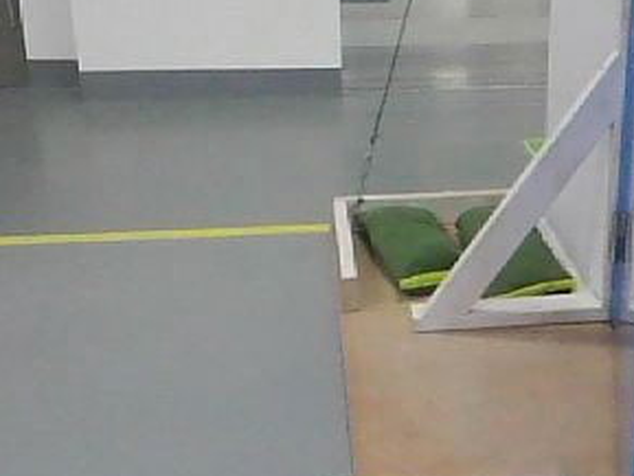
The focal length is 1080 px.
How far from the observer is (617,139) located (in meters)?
2.10

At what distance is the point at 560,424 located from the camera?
188.0 cm

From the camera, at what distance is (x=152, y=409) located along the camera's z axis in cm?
205.6

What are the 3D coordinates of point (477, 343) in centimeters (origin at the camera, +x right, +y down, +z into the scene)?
(32.6, 21.6, 219.5)

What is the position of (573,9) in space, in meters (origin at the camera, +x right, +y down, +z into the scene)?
(0.568, -0.509, 2.384)

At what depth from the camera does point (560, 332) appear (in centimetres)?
221.3

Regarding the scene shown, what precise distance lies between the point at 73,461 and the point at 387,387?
1.865 feet

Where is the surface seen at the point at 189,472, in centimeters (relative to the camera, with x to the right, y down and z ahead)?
(-21.1, 39.5, 184.9)

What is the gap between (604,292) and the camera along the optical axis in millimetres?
2235

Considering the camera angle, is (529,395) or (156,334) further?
(156,334)

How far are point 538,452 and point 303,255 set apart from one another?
1076 millimetres

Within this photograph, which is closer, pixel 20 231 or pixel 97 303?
pixel 97 303

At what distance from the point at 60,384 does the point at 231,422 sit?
0.38m

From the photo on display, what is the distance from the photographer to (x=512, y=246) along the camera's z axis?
7.184ft

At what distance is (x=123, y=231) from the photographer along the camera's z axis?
9.718 ft

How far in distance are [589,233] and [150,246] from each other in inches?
45.03

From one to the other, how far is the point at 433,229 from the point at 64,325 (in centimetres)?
86.1

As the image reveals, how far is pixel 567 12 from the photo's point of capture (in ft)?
8.03

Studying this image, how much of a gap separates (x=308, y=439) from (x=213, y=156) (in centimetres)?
178.8

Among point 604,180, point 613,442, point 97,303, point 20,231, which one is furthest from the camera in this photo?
point 20,231

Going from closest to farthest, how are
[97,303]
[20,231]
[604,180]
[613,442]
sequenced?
[613,442] < [604,180] < [97,303] < [20,231]

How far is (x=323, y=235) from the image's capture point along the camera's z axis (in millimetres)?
2860
